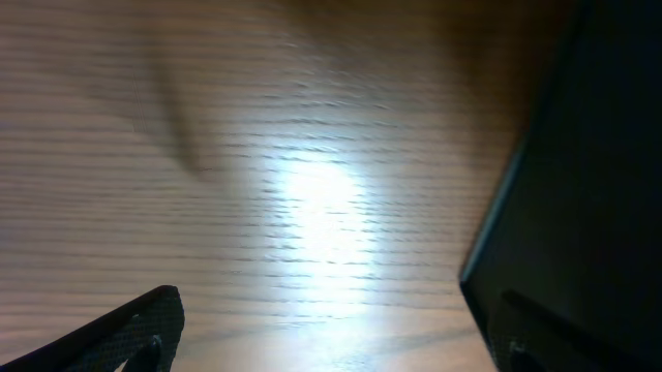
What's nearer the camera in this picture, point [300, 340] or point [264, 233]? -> Point [264, 233]
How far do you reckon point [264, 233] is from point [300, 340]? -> 7.0 centimetres
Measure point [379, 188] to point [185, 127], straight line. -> 7.0 centimetres
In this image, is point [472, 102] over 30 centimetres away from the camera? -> No
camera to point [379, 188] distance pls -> 12.5 centimetres
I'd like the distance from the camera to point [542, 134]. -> 11.3 centimetres
